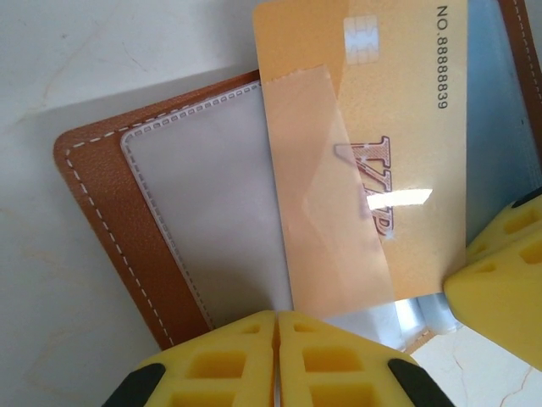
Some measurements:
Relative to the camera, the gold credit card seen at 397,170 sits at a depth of 3.5 inches.
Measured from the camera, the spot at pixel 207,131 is 3.5 inches away.
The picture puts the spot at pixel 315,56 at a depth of 3.2 inches.
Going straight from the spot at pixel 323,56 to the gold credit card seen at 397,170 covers 1.4 inches.
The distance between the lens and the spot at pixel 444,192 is 3.6 inches.
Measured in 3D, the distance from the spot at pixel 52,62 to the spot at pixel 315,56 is 2.5 inches.
